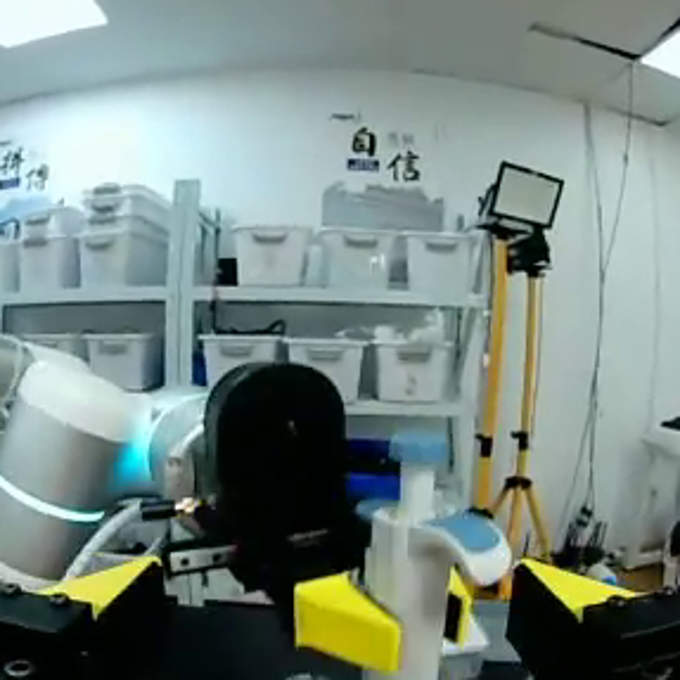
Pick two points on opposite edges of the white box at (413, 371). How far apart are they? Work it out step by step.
True size ≈ 26.4 cm
Opposite edges: (377, 371), (448, 371)
Apparent size = 448 - 377 = 71 px
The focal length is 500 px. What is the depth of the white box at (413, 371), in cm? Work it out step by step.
Distance = focal length * true size / apparent size = 500 * 26.4 / 71 = 185.9 cm
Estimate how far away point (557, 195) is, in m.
1.614
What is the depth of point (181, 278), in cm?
180.4
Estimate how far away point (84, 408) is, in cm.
30.4
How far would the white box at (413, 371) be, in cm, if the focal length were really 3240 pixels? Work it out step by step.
Distance = focal length * true size / apparent size = 3240 * 26.4 / 71 = 1204.7 cm
